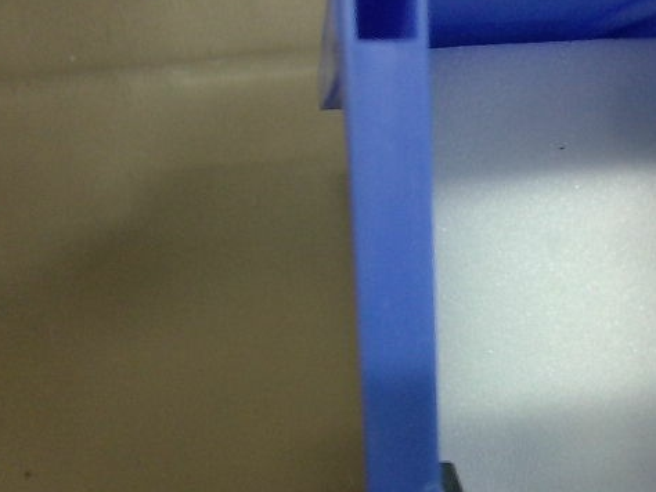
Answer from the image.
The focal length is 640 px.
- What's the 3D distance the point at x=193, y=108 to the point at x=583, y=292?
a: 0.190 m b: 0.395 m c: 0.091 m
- a
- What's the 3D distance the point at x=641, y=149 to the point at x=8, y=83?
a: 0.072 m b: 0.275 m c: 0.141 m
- b
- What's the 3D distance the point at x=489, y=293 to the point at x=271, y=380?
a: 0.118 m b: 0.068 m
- a
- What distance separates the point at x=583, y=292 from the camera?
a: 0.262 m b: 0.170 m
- a
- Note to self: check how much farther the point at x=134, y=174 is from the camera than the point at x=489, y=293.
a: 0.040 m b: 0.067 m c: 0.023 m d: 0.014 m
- a
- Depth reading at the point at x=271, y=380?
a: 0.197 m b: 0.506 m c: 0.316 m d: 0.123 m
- c
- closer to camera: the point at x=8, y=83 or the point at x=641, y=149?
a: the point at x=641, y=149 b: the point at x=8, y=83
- a
